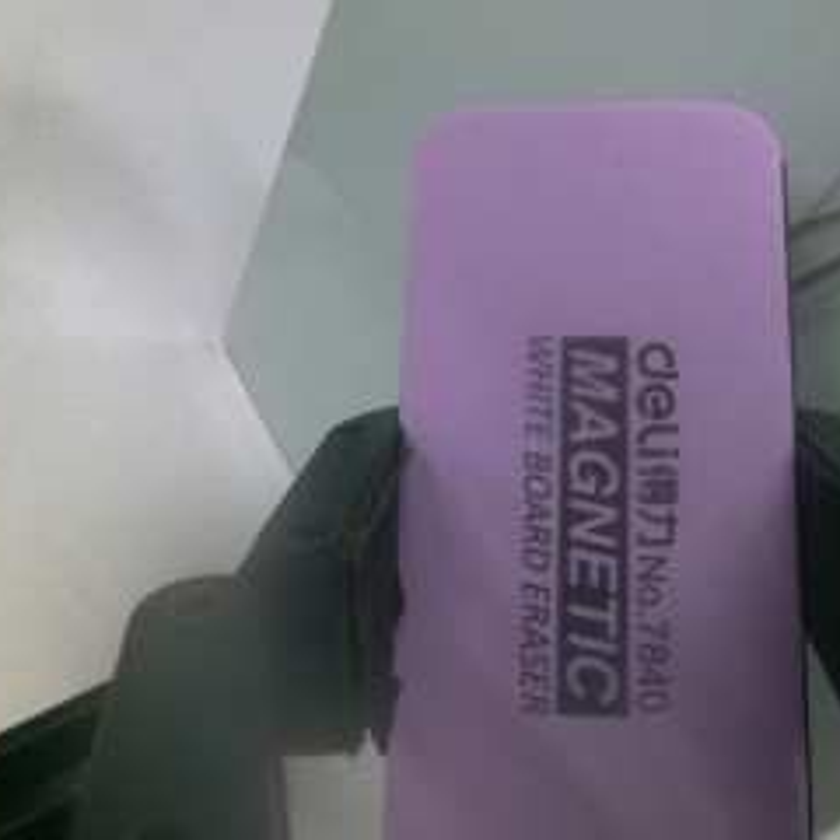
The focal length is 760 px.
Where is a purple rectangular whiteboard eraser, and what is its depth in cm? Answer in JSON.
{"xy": [600, 635], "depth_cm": 8.0}
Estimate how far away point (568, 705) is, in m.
0.080
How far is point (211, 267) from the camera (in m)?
0.285
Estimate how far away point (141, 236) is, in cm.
29.0
